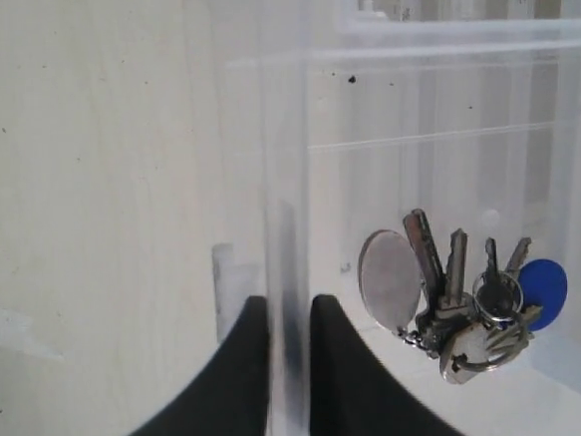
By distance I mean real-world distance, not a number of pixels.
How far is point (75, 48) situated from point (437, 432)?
0.250m

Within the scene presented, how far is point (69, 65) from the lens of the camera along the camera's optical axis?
0.818 feet

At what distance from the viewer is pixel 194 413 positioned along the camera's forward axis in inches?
2.78

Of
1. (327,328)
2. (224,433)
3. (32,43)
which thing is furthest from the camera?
(32,43)

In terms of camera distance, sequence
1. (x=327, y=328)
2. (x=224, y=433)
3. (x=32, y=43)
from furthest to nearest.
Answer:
(x=32, y=43) → (x=327, y=328) → (x=224, y=433)

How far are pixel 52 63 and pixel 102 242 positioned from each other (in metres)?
0.095

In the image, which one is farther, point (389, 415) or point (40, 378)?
point (40, 378)

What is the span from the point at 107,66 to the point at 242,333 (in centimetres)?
20.8

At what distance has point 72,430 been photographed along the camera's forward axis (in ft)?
0.919

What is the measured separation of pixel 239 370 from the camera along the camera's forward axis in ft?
0.275

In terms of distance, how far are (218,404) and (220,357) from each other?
16mm

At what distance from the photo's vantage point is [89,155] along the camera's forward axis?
260mm

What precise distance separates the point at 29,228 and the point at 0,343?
0.061 m

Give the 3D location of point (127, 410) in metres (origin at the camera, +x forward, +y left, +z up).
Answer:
(0.291, 0.094, -0.111)

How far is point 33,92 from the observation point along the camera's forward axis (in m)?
0.245

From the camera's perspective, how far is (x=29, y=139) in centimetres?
24.8

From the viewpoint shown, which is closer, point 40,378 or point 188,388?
point 188,388

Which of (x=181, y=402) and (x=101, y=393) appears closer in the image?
(x=181, y=402)

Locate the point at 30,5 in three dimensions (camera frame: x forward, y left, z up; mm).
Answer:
(238, 126, 103)

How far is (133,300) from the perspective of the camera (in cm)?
28.2

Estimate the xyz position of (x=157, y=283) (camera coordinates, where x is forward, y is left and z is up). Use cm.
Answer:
(28.5, 7.6, -3.8)

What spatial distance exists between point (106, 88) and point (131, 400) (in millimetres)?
176

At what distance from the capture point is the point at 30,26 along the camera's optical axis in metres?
0.240
